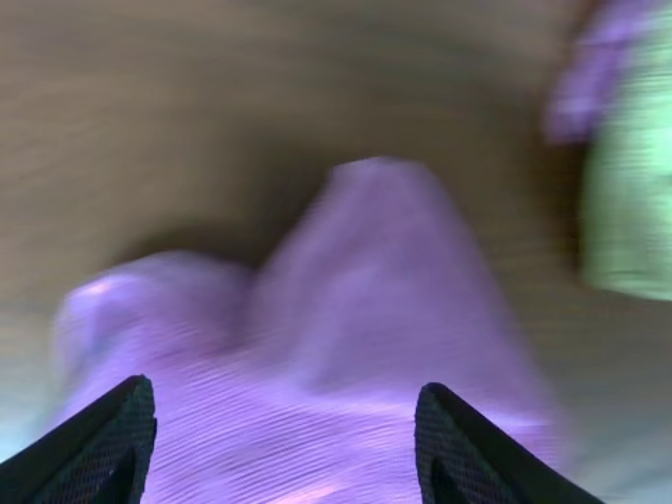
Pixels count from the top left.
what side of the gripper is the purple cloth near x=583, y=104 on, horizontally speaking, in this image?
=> right
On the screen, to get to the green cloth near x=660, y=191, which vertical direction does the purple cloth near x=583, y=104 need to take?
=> down
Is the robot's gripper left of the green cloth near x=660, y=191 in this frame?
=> Yep.
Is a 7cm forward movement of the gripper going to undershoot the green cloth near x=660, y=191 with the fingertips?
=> Yep.
